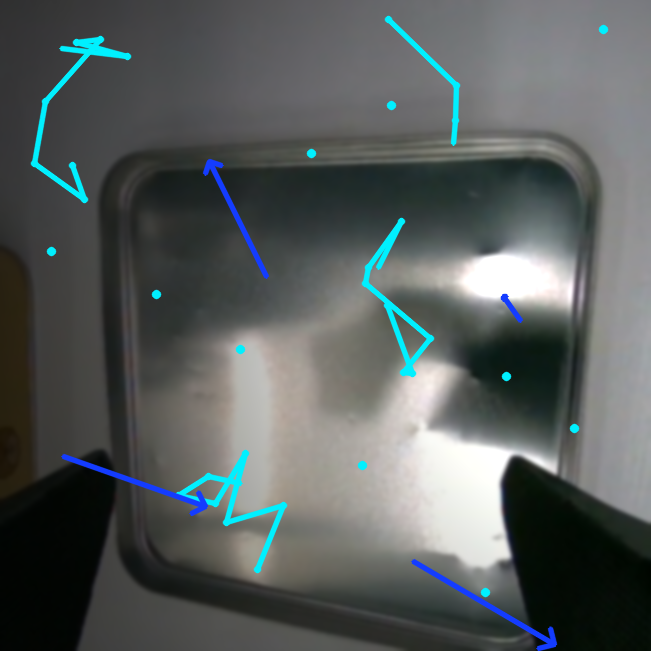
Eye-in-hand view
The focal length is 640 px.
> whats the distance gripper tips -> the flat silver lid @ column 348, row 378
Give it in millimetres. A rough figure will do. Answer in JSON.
{"estimate_mm": 99}
